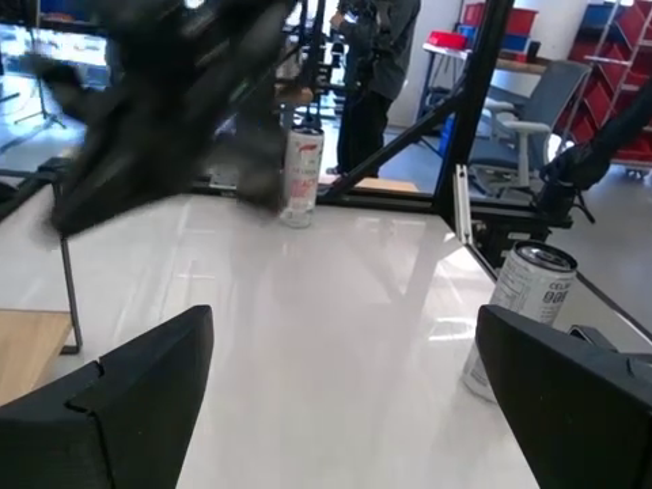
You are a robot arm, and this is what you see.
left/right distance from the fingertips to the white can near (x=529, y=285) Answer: Right by 0.179 metres.
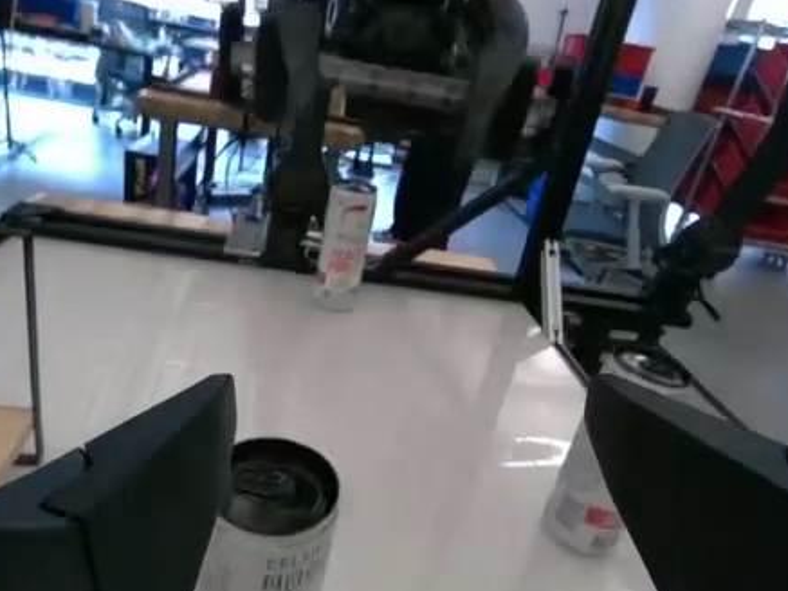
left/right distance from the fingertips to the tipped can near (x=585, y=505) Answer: Right by 0.160 metres.
